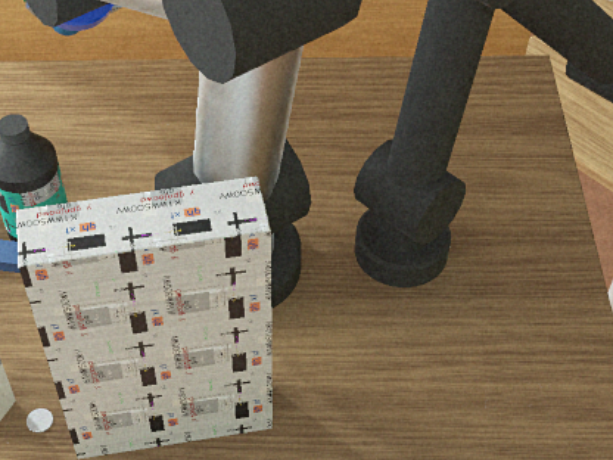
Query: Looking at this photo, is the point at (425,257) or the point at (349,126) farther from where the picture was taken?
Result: the point at (349,126)
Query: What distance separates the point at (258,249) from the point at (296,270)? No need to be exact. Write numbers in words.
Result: twenty-nine centimetres
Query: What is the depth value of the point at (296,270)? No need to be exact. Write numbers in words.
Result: one hundred six centimetres
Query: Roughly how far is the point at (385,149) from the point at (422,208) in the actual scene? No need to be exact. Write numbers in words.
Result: seven centimetres
